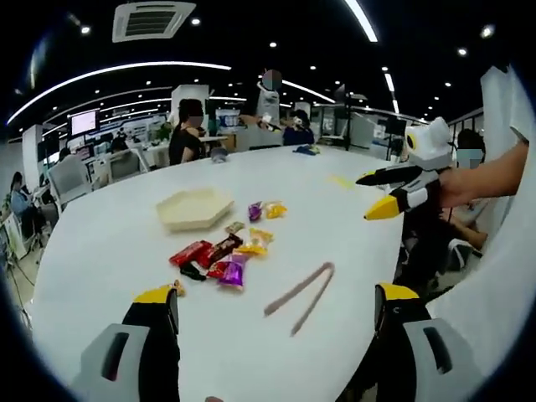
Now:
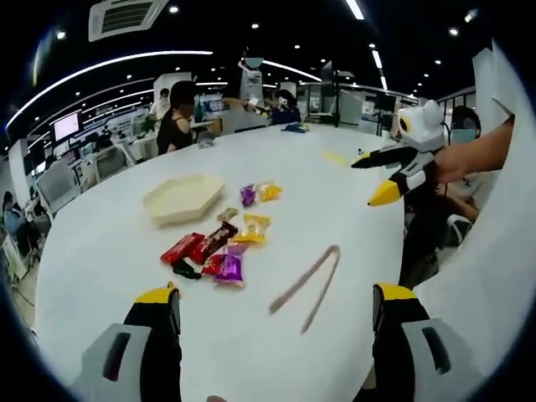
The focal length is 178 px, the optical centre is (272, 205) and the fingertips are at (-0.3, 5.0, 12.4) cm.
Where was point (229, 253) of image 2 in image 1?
[233, 261]
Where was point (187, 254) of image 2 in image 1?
[194, 258]
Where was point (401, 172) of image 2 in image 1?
[402, 188]
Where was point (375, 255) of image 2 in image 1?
[368, 272]
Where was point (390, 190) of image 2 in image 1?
[389, 205]
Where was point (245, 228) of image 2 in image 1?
[250, 240]
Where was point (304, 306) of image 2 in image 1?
[296, 313]
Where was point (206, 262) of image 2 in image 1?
[211, 267]
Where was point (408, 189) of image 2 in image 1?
[408, 207]
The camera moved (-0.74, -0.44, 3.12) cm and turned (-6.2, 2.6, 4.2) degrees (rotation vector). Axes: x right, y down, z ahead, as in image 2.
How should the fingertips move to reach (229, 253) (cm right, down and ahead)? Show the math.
Match in image 1: (233, 261)
Lens distortion: small
Without the rotation = (233, 261) rotated by (6.2, -2.6, -4.2) degrees = (229, 244)
Shift in y = 244 - 253 = -9 px, too small to triangulate
Estimated depth: about 24.7 cm
Right of the camera: about -6.3 cm
Down from the camera: about 6.9 cm
Offset = (right, down, depth) - fingertips = (-6.3, 6.9, 24.7) - (-0.3, 5.0, 12.4) = (-6.0, 1.9, 12.3) cm
Between the fingers? no
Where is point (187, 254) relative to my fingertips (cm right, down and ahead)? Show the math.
Match in image 1: (194, 258)
Lens distortion: too large to triangulate
Estimated depth: about 25.5 cm
Right of the camera: about -13.8 cm
Down from the camera: about 7.8 cm
Offset = (right, down, depth) - fingertips = (-13.8, 7.8, 25.5) - (-0.3, 5.0, 12.4) = (-13.5, 2.8, 13.1) cm
Between the fingers? no
